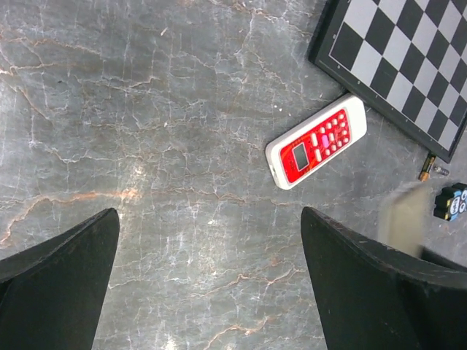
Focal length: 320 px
(1) Which way must you shift to be aligned with the red-and-white remote near <315, 141>: left or right?
(A) left
(B) right
Solution: B
(2) Tell me the along-axis distance from the gripper's tips to the red-and-white remote near <315, 141>.
(A) 8.5 centimeters
(B) 15.4 centimeters
(C) 4.7 centimeters
Solution: B
